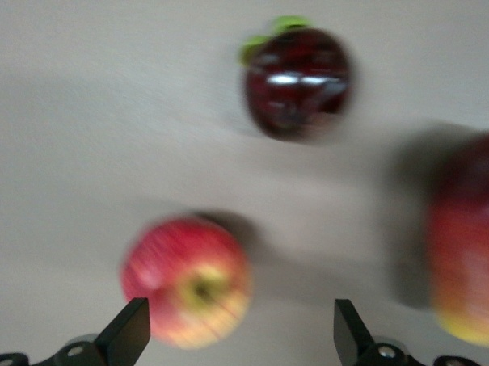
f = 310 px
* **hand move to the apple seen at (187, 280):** Left by 0.03 m, up by 0.01 m and forward by 0.01 m.
